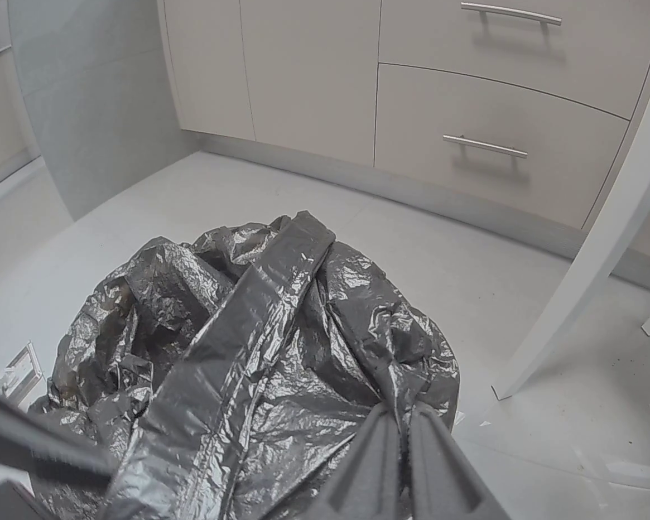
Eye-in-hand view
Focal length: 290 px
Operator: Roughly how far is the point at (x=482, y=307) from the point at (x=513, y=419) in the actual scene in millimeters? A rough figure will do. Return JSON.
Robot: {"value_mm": 199}
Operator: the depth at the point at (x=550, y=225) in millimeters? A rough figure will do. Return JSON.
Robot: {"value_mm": 490}
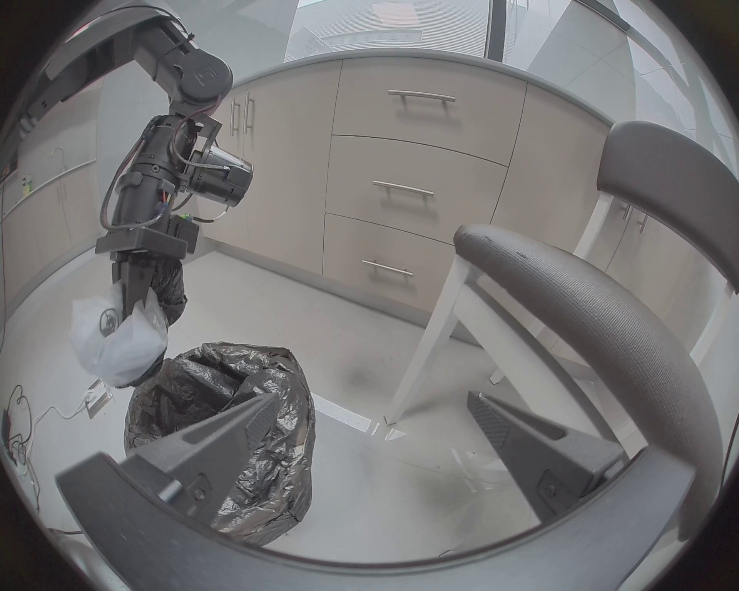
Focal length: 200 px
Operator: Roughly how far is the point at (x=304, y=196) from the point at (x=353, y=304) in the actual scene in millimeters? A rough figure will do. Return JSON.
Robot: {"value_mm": 426}
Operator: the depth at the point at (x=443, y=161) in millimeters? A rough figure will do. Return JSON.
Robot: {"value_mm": 392}
